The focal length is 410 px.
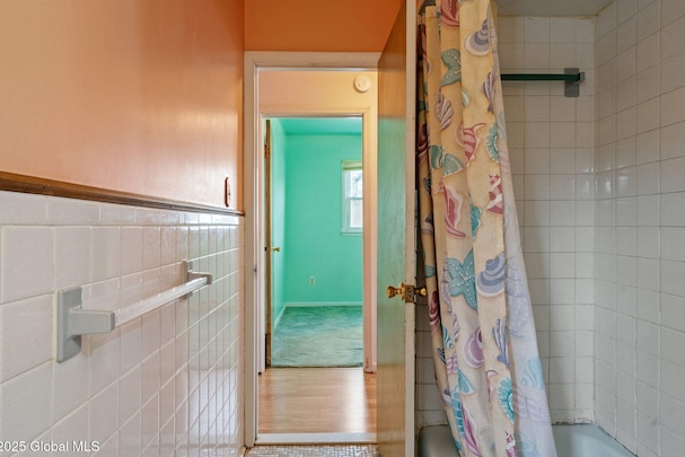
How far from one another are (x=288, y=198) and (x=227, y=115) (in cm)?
415

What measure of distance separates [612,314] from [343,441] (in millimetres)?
1432

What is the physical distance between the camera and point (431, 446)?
1.54 metres

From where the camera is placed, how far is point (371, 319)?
10.0ft

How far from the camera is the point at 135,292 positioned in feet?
2.95

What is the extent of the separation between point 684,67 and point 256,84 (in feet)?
5.97

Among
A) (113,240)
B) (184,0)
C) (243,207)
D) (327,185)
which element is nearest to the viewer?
(113,240)

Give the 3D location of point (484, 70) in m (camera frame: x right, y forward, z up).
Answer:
(0.40, 1.14, 0.44)

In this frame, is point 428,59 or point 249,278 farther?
point 249,278

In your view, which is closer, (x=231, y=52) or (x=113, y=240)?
(x=113, y=240)

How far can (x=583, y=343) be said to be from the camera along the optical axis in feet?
5.72

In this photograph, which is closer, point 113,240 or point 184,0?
point 113,240

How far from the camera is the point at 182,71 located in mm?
1223

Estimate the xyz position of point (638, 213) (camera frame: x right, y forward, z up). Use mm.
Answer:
(1082, 1479, 54)

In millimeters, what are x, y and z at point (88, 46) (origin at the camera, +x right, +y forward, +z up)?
(-461, 741, 330)

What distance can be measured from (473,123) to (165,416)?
1.15m

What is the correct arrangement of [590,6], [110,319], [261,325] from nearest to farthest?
1. [110,319]
2. [590,6]
3. [261,325]

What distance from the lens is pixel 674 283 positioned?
1.31 m

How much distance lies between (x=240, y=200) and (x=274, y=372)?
1.66 meters

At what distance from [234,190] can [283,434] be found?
135 cm

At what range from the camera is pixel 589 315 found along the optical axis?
1.74 meters

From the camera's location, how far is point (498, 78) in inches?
46.3

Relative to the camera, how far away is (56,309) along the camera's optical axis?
64 centimetres
